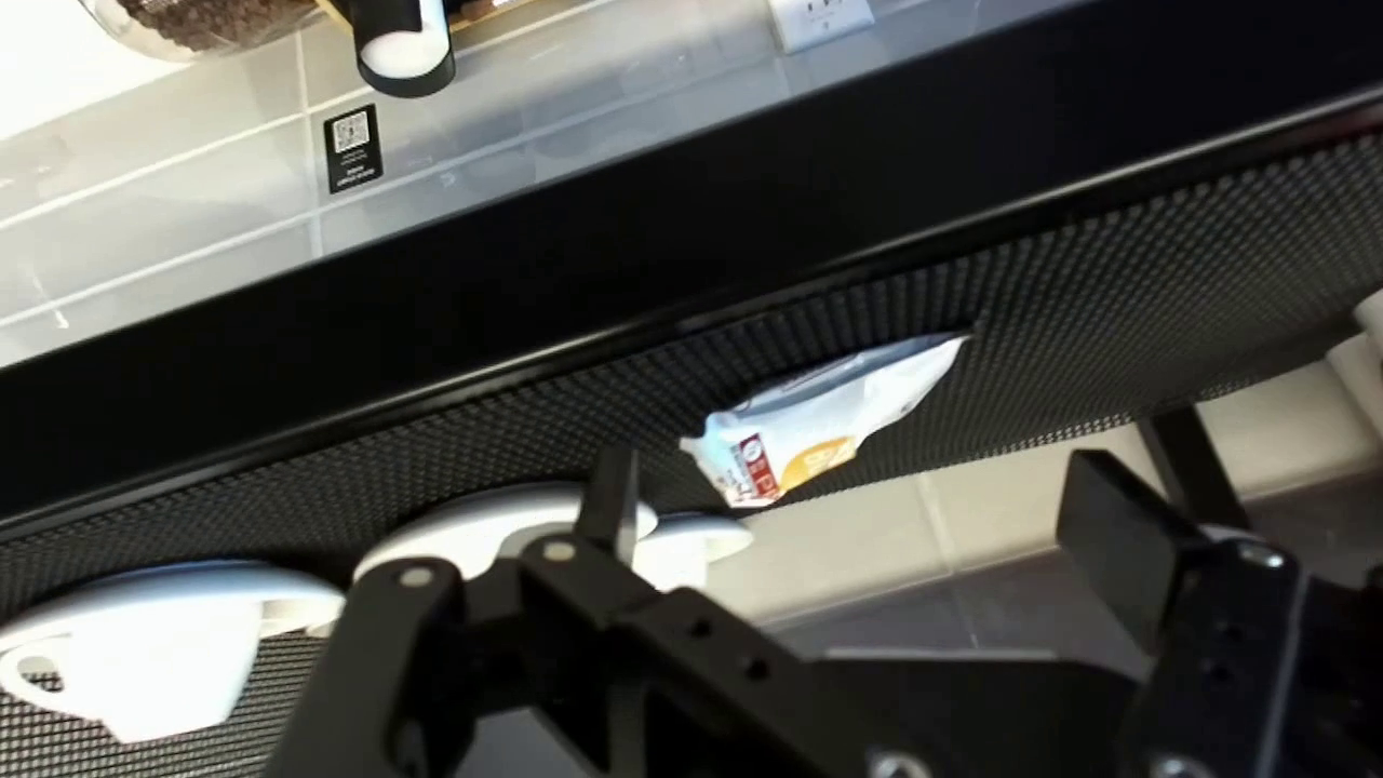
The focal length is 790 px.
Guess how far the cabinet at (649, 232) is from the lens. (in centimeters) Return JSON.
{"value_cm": 19.5}
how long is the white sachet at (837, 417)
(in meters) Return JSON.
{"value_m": 0.081}
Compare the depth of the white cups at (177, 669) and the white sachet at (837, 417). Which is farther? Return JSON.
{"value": "white cups"}
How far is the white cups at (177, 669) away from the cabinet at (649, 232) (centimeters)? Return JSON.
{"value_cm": 23.9}
